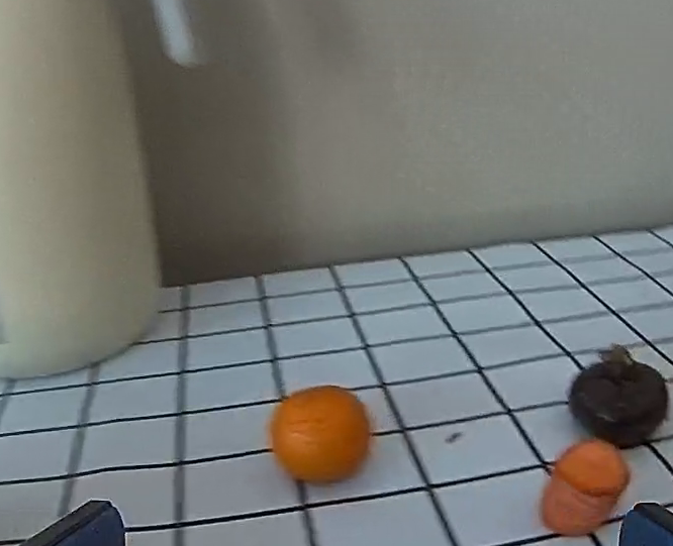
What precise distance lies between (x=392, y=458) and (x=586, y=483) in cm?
8.6

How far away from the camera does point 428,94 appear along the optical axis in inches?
19.92

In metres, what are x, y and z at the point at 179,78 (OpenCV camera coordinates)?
(-0.103, -0.128, 0.476)

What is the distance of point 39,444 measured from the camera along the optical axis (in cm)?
32.0

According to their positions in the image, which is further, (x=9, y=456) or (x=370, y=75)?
(x=370, y=75)

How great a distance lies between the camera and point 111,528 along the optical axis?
12.7cm

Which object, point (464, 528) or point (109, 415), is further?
point (109, 415)

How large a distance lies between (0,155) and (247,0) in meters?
0.205

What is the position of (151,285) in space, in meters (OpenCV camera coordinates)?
(-0.104, 0.006, 0.417)

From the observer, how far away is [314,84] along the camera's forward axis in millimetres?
493

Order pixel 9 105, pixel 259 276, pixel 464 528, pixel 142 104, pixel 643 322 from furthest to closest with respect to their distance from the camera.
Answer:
pixel 259 276
pixel 142 104
pixel 643 322
pixel 9 105
pixel 464 528

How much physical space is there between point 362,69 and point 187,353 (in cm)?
22.6

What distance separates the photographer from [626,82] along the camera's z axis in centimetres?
52.4

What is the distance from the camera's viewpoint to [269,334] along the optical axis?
0.410 m

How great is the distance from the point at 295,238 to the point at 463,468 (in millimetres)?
270

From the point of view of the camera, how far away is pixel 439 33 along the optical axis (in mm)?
494

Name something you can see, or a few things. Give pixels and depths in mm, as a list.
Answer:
- small orange (319, 434): 272 mm
- cream thermos jug (26, 155): 342 mm
- dark round fruit (619, 400): 284 mm

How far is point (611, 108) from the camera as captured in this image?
529 mm
